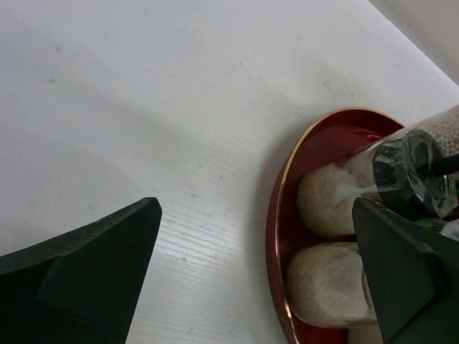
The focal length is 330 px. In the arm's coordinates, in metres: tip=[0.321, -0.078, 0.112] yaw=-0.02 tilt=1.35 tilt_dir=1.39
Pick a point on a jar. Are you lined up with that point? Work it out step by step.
Jar: pixel (325, 286)
Going straight down, the gripper lands at: (173, 242)
Offset right in the picture ~ 0.098 m
Offset up in the picture ~ -0.027 m
Picture right, in the arm's axes = (cos(yaw), sin(yaw)) = (cos(-0.02), sin(-0.02)) = (1.000, -0.020)
Picture up, in the arm's axes = (-sin(yaw), cos(yaw)) = (0.020, 1.000)
Move = offset right * picture right + offset up * picture up = 0.098 * (1.000, -0.020) + (-0.027) * (0.020, 1.000) = (0.097, -0.029) m
New position = tip + move = (0.321, -0.078) + (0.097, -0.029) = (0.418, -0.107) m
Length of the move = sqrt(0.097**2 + (-0.029)**2) = 0.101 m
Lined up (within 0.02 m)? 0.101 >= 0.02, so no
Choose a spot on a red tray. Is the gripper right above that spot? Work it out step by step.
Red tray: pixel (344, 130)
Going straight down, the gripper lands at: (173, 242)
Offset right in the picture ~ 0.173 m
Offset up in the picture ~ 0.139 m
Picture right, in the arm's axes = (cos(yaw), sin(yaw)) = (cos(-0.02), sin(-0.02)) = (1.000, -0.020)
Picture up, in the arm's axes = (-sin(yaw), cos(yaw)) = (0.020, 1.000)
Move = offset right * picture right + offset up * picture up = 0.173 * (1.000, -0.020) + 0.139 * (0.020, 1.000) = (0.176, 0.136) m
New position = tip + move = (0.321, -0.078) + (0.176, 0.136) = (0.497, 0.058) m
Length of the move = sqrt(0.176**2 + 0.136**2) = 0.222 m
Lined up (within 0.02 m)? 0.222 >= 0.02, so no
